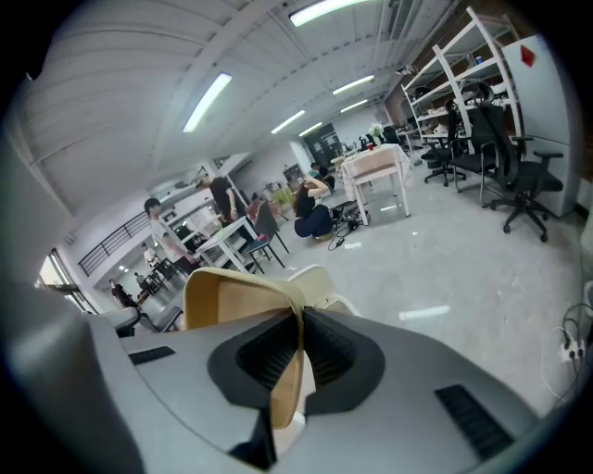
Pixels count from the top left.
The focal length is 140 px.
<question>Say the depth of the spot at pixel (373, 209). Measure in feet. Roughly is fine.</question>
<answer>6</answer>
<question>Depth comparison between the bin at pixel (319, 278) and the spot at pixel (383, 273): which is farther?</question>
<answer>spot at pixel (383, 273)</answer>
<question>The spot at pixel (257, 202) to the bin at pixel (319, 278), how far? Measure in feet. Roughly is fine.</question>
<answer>8</answer>
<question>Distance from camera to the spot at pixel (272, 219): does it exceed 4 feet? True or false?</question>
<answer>True.</answer>
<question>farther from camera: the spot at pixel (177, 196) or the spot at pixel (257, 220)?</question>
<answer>spot at pixel (177, 196)</answer>
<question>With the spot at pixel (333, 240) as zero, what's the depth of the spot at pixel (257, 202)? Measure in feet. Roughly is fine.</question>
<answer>3</answer>
